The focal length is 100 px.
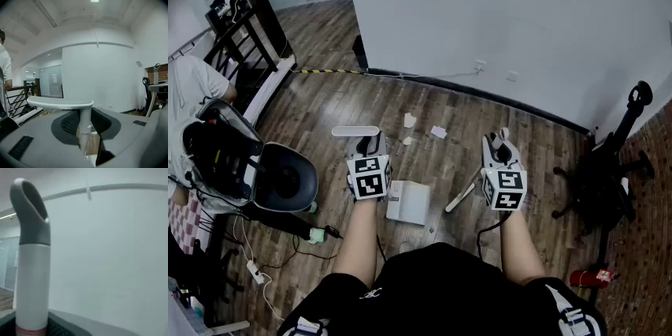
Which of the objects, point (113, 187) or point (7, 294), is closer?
point (113, 187)

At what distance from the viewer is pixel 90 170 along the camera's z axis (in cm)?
132.5

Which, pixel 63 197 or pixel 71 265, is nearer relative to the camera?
pixel 71 265

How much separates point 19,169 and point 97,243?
7.094 ft

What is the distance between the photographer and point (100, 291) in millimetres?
1109

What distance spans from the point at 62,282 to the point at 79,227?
0.667m

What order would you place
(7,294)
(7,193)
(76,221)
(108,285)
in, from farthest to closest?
(7,294), (7,193), (76,221), (108,285)

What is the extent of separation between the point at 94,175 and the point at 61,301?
1631mm

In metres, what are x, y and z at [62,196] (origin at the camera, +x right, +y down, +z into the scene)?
(-0.235, -0.763, 1.350)

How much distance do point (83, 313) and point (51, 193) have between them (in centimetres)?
156.8

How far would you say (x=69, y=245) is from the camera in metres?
1.225

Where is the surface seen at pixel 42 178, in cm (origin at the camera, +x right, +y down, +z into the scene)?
(-54.8, -122.1, 141.3)

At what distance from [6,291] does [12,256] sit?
4.741 feet

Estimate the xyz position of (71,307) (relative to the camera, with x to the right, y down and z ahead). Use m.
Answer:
(-0.096, 0.610, 1.095)

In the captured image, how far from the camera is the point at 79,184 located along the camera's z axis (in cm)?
130.0

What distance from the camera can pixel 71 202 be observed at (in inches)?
52.05

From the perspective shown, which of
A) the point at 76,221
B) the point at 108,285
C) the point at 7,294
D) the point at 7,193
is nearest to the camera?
the point at 108,285

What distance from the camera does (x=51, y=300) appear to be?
44.24 inches

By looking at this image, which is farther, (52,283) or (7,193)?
(7,193)

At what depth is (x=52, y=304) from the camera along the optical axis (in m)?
1.114

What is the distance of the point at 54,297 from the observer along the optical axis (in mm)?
1127

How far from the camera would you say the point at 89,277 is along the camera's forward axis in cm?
114.2

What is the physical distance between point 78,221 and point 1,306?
8.168 feet
